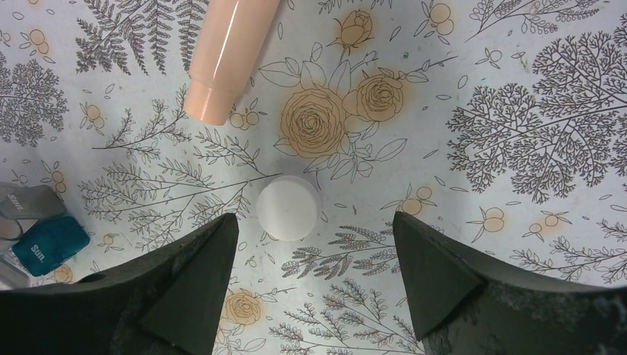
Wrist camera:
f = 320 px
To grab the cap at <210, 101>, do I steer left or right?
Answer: left
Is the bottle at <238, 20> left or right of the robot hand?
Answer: left
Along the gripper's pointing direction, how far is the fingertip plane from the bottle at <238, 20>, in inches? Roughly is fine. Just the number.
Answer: 3
